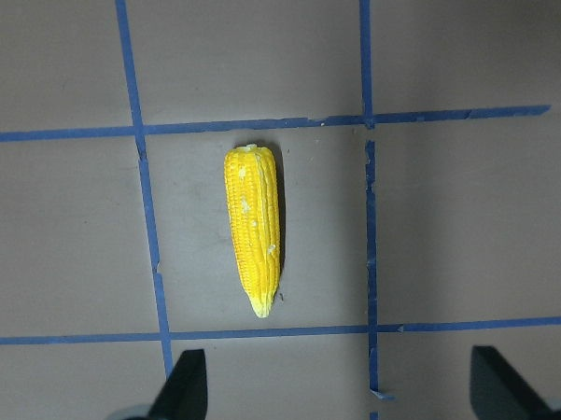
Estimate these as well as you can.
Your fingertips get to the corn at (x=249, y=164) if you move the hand 6.3 centimetres left, 6.5 centimetres up and 25.9 centimetres forward.
